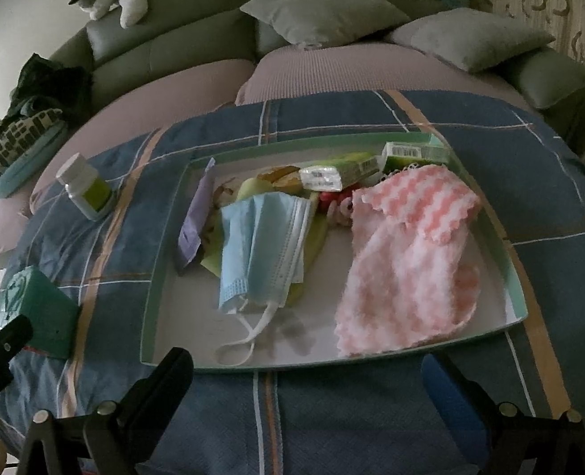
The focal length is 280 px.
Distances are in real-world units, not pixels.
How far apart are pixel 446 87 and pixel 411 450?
623 millimetres

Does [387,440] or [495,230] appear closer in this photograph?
[387,440]

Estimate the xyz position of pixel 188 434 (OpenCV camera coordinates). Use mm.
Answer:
(-78, 140, 151)

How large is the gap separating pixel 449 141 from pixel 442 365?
32.9 cm

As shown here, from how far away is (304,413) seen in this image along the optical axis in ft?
0.504

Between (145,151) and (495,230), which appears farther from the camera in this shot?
(145,151)

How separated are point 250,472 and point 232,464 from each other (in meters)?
0.014

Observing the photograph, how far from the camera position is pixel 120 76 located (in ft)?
2.736

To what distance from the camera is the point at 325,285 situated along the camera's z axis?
213 mm

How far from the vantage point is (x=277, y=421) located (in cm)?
15.3

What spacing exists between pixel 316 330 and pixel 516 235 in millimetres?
221

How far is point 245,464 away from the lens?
134 mm

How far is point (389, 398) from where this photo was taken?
15.0cm

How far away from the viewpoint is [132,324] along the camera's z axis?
8.55 inches

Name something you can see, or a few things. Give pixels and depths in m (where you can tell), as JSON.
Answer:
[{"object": "teal plastic case", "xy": [38, 307]}, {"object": "shallow green-rimmed tray", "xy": [512, 278], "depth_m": 0.164}, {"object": "blue face mask", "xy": [259, 249], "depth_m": 0.196}, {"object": "purple packet", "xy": [196, 219], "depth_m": 0.219}, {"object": "white pill bottle", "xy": [85, 187], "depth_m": 0.301}, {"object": "pink-and-white fluffy cloth", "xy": [411, 262], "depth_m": 0.182}]

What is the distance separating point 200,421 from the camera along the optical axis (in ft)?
0.517

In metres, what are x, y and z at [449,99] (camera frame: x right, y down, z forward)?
(0.280, -0.265, 0.399)

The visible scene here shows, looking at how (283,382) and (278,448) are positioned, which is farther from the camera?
(283,382)
